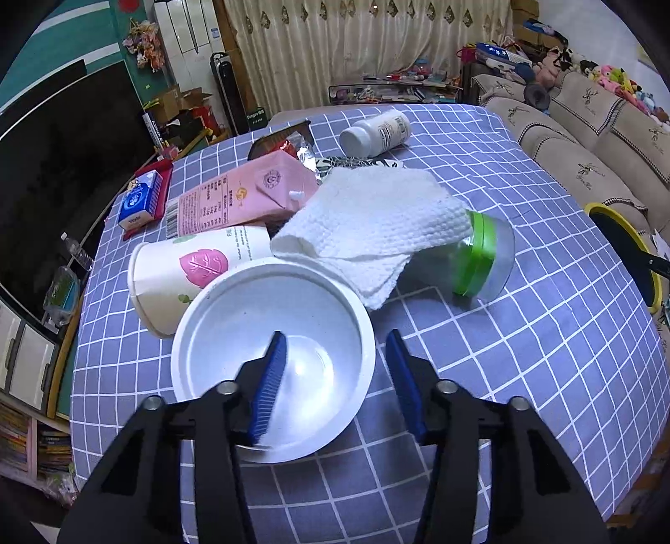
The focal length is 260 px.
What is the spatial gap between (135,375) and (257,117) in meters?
2.64

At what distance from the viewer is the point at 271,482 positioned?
105mm

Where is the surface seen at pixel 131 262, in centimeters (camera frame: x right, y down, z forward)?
(-11.1, -0.8, 11.1)

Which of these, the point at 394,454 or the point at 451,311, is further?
the point at 451,311

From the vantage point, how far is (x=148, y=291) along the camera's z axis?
110 mm

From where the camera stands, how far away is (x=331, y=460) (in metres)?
0.11

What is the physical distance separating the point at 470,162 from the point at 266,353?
29.6 cm

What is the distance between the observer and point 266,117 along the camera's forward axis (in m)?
2.32

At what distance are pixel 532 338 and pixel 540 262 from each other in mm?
74

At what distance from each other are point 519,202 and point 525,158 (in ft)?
0.43

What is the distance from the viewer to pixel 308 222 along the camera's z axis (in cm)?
13.3

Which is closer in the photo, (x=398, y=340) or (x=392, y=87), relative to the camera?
(x=398, y=340)

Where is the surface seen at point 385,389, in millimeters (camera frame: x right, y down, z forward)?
(29, 63, 132)

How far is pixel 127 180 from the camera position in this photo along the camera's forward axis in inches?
46.03

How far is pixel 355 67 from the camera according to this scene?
195.2 cm

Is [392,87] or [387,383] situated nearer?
[387,383]

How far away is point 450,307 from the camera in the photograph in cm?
15.5
